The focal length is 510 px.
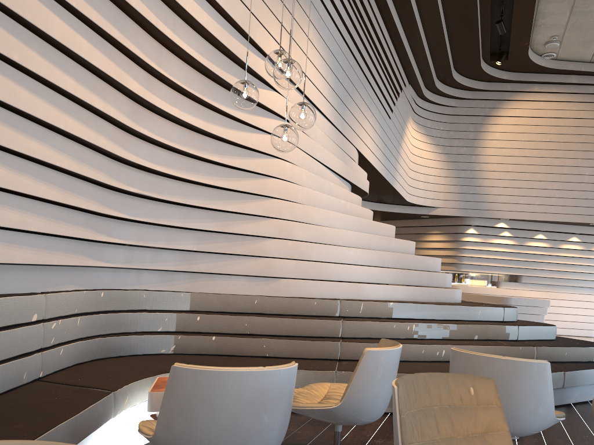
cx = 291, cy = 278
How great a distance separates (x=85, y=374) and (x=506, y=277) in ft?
39.3

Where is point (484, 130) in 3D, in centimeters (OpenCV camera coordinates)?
(446, -340, 1181)

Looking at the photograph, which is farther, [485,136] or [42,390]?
[485,136]

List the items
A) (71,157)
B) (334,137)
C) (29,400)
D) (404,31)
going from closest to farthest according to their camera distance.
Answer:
1. (29,400)
2. (71,157)
3. (334,137)
4. (404,31)

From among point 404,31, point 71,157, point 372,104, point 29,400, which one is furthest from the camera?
point 404,31

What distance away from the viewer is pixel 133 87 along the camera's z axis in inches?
121

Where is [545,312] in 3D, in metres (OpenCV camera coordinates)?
(5.88, 0.79, 11.81)

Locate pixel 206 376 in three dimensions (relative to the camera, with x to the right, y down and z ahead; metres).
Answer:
(-0.32, 0.38, 1.95)

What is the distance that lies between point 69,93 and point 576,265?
13.0 meters

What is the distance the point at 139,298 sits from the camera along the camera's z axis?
4.16 metres

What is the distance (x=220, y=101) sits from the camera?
3888mm

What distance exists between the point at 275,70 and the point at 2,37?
133cm

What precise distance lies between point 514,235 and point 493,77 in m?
3.64

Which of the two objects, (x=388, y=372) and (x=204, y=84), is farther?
(x=204, y=84)

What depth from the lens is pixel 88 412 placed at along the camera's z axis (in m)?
2.66

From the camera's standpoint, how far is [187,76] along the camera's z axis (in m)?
3.51

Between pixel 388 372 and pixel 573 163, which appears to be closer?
pixel 388 372

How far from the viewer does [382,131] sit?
842 centimetres

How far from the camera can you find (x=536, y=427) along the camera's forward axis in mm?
2862

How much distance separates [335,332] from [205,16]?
280 centimetres

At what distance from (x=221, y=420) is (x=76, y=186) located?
1.85 meters

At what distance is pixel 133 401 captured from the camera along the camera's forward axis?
10.8 ft

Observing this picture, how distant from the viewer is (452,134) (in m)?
11.9
